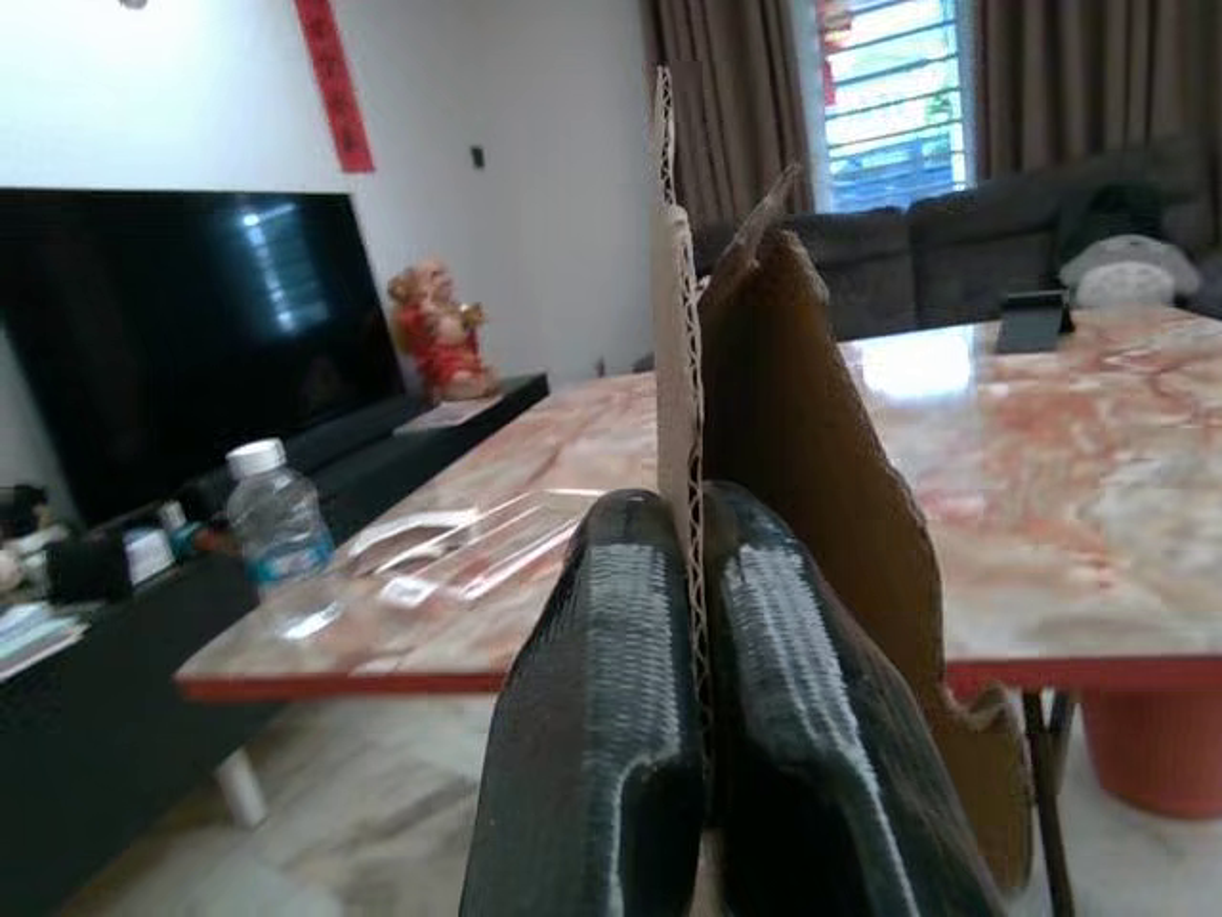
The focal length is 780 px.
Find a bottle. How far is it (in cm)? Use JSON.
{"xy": [273, 514], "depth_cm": 50.6}
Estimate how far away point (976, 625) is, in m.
0.382
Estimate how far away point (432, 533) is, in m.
0.628
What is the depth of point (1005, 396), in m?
0.729
